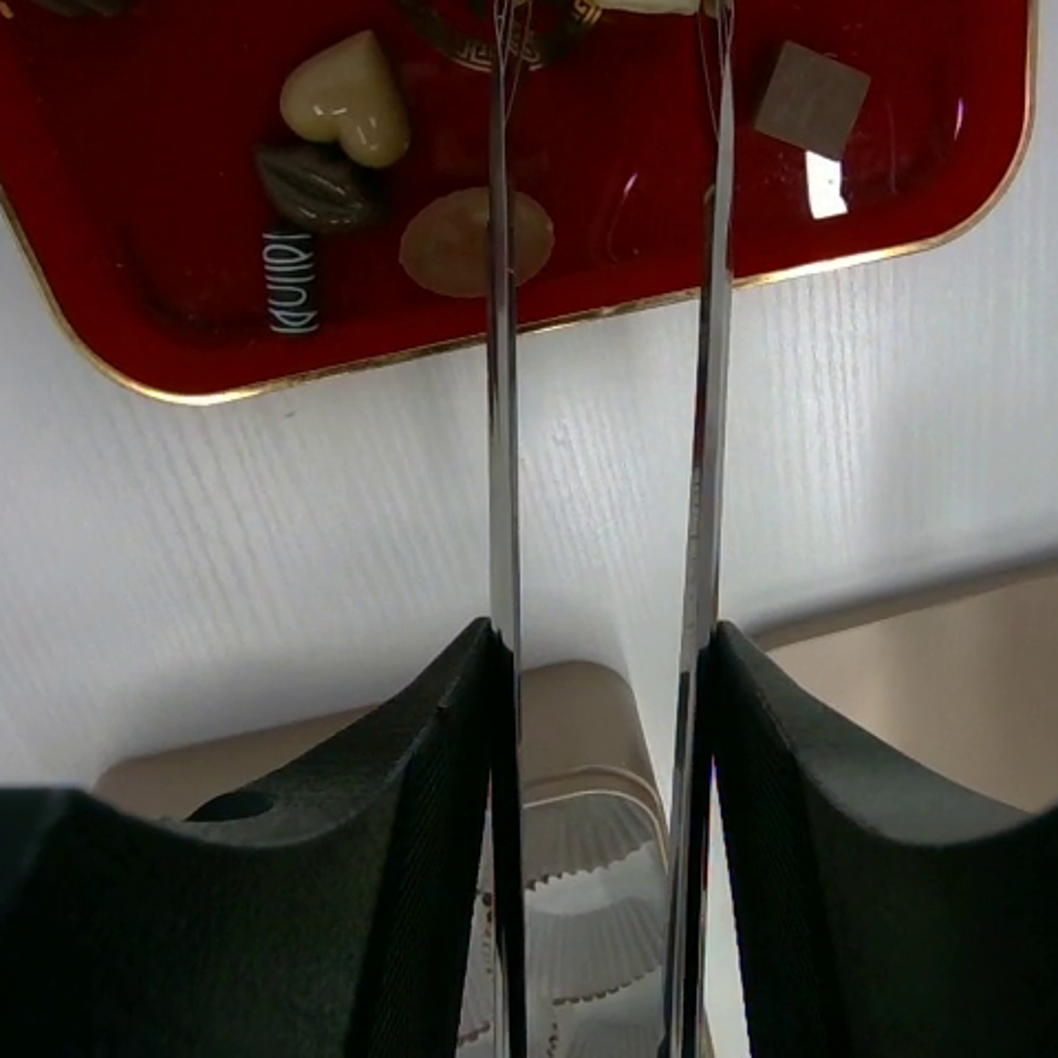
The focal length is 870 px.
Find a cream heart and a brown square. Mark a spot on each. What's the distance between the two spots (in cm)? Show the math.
Cream heart: at (344, 100), depth ≈ 19.5 cm
Brown square: at (812, 100), depth ≈ 20.1 cm
Offset across the image ≈ 10.8 cm
Depth offset = 20.1 - 19.5 = 0.6 cm
Distance = √(offset across the image² + depth offset²) = √(10.8² + 0.6²) = 10.8 cm
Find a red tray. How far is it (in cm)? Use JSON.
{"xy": [907, 179], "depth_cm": 22.8}
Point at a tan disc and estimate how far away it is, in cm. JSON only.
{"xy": [477, 241], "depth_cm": 20.7}
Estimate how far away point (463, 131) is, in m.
0.212
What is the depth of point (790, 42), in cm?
19.6
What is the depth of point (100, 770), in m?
0.281
